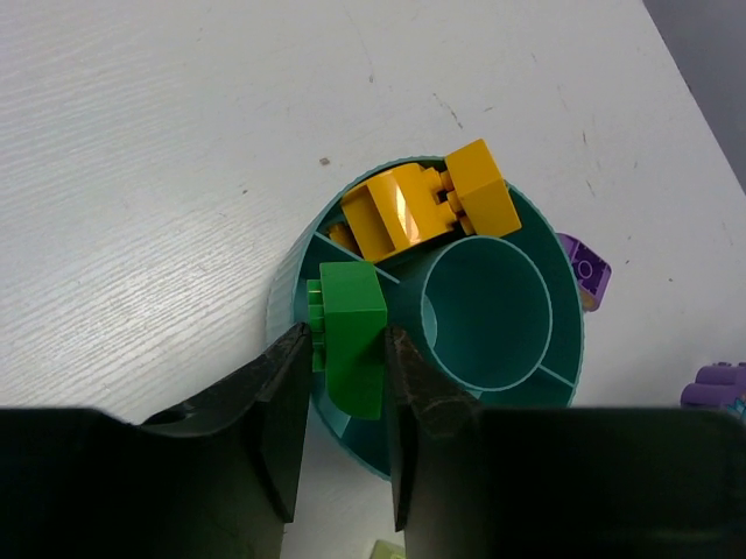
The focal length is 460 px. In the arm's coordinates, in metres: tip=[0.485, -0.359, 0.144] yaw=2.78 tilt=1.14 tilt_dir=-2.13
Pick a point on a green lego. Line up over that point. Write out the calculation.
Green lego: pixel (347, 315)
Where the gripper would land: (347, 335)
Offset right in the image ≈ -0.004 m
Offset up in the image ≈ 0.005 m
Image right, in the arm's axes = (cos(yaw), sin(yaw)) = (cos(2.78), sin(2.78)) = (-0.935, 0.354)
Image up, in the arm's axes = (-sin(yaw), cos(yaw)) = (-0.354, -0.935)
Move = offset right × image right + offset up × image up = -0.004 × (-0.935, 0.354) + 0.005 × (-0.354, -0.935) = (0.002, -0.006) m
New position = tip + move = (0.485, -0.359) + (0.002, -0.006) = (0.487, -0.365) m
Distance to move = √(0.002² + (-0.006)²) = 0.006 m
Lined up before moving (within 0.02 m)? 0.006 < 0.02, so yes
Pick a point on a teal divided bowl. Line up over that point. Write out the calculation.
Teal divided bowl: pixel (487, 308)
Where the gripper would land: (347, 335)
Offset right in the image ≈ 0.085 m
Offset up in the image ≈ 0.020 m
Image right, in the arm's axes = (cos(yaw), sin(yaw)) = (cos(2.78), sin(2.78)) = (-0.935, 0.354)
Image up, in the arm's axes = (-sin(yaw), cos(yaw)) = (-0.354, -0.935)
Move = offset right × image right + offset up × image up = 0.085 × (-0.935, 0.354) + 0.020 × (-0.354, -0.935) = (-0.087, 0.011) m
New position = tip + move = (0.485, -0.359) + (-0.087, 0.011) = (0.398, -0.348) m
Distance to move = √((-0.087)² + 0.011²) = 0.088 m
Lined up before moving (within 0.02 m)? 0.088 ≥ 0.02, so no
